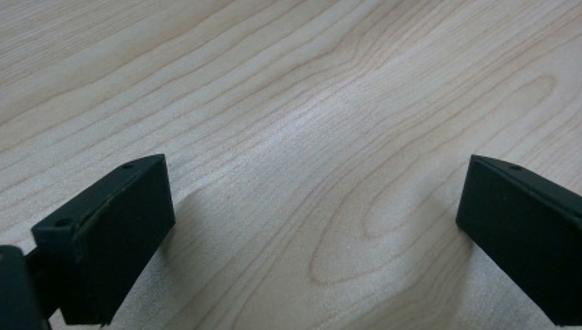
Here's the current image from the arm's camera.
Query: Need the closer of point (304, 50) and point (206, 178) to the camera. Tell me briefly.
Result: For point (304, 50) versus point (206, 178), closer to the camera is point (206, 178).
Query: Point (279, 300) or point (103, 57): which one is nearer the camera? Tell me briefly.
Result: Looking at point (279, 300) and point (103, 57), what sits nearer the lens is point (279, 300).
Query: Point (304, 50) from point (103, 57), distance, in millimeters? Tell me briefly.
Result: The estimated distance from point (103, 57) to point (304, 50) is 91 millimetres.
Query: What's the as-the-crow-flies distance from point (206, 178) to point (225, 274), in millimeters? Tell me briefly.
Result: The 3D distance between point (206, 178) and point (225, 274) comes to 36 millimetres.
